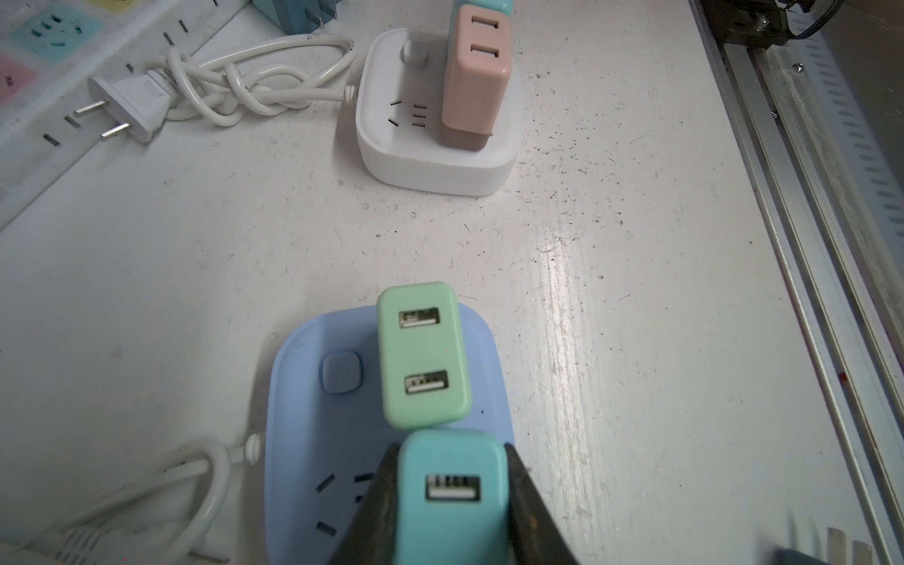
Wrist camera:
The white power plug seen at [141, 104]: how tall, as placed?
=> 2.8 cm
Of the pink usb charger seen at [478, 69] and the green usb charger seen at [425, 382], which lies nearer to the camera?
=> the green usb charger
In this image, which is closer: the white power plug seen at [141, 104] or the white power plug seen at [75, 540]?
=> the white power plug seen at [75, 540]
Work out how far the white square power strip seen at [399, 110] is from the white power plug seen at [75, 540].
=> 22.7 cm
